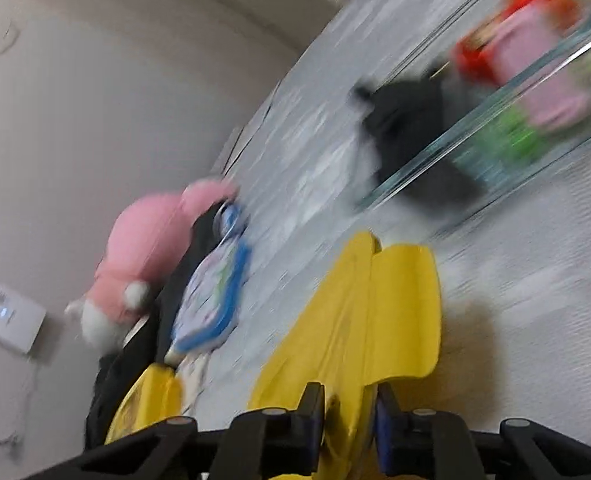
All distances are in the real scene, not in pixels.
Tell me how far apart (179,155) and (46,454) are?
102.0cm

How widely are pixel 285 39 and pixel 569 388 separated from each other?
2240 mm

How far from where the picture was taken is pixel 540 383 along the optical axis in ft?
0.431

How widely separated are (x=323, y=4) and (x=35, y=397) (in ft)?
6.478

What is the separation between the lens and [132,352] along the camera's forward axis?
0.711 meters

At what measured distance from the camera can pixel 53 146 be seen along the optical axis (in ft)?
3.880

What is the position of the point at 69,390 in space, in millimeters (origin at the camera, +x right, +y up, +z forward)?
(-577, -353, 928)

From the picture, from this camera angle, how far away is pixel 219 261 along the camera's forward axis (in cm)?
57.3

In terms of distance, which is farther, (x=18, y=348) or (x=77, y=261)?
(x=77, y=261)

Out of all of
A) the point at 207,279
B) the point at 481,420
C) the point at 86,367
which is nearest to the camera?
the point at 481,420

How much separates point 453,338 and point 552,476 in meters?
0.131

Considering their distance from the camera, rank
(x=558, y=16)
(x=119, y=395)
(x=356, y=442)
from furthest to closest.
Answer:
(x=119, y=395), (x=558, y=16), (x=356, y=442)

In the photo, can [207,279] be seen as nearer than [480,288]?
No

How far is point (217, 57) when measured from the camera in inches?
70.18

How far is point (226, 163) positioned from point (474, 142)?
51.49 inches

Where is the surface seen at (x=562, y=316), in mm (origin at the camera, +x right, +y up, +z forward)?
(99, -27, 136)

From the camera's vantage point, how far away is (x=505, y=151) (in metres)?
0.195

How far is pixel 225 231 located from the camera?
0.668 metres

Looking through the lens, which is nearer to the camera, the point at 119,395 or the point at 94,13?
the point at 119,395

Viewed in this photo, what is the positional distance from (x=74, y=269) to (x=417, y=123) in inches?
42.89

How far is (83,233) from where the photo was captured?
113.0cm

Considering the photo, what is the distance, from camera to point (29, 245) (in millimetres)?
1023

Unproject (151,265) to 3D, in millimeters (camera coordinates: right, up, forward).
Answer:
(-307, -49, 883)
